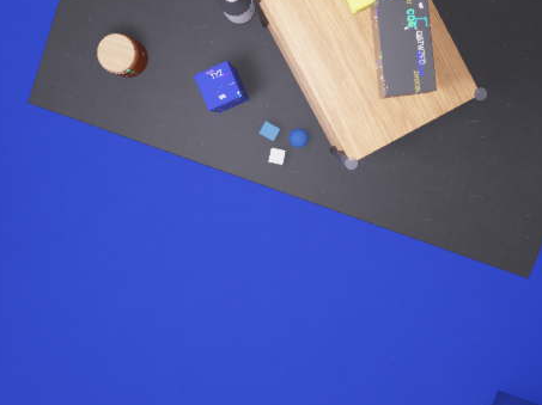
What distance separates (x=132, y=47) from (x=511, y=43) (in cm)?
75.0

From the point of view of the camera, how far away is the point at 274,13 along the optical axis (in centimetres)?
93.2

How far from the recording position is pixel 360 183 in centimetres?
151.0

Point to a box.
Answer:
(221, 87)

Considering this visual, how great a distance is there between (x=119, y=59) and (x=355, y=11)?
2.064ft

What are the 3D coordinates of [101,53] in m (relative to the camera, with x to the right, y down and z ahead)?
(-0.324, -0.285, 1.390)

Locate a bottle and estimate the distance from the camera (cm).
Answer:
(236, 2), 132.6 cm

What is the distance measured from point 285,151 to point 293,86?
133 millimetres

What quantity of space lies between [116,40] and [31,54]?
105.0 cm

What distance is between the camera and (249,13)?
4.652 ft

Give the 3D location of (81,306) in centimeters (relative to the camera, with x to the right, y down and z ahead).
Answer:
(-61.9, 34.1, 239.0)

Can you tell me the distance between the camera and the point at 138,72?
147.3cm

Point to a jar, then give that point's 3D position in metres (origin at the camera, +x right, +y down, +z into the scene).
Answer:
[122, 55], at (-0.283, -0.281, 1.388)

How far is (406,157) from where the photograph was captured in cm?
150.0

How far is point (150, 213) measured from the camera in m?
2.348

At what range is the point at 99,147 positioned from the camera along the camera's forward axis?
233.3cm

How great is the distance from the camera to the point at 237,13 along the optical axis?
1.356 metres
